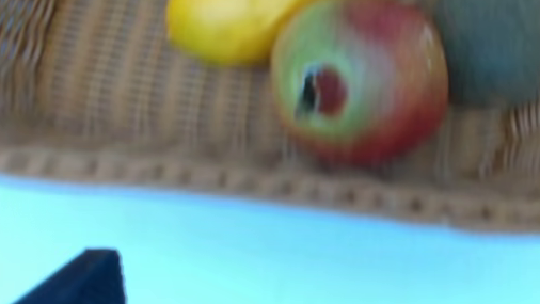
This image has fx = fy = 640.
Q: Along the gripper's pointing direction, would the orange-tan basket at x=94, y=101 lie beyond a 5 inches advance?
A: yes
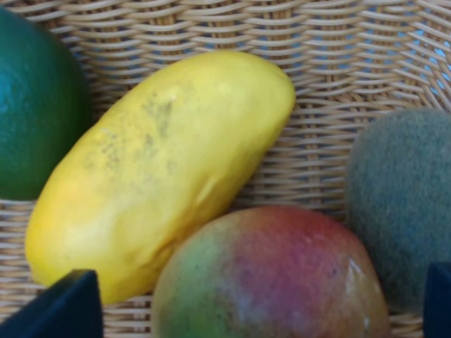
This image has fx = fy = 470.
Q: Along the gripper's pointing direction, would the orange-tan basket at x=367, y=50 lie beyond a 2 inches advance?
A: yes
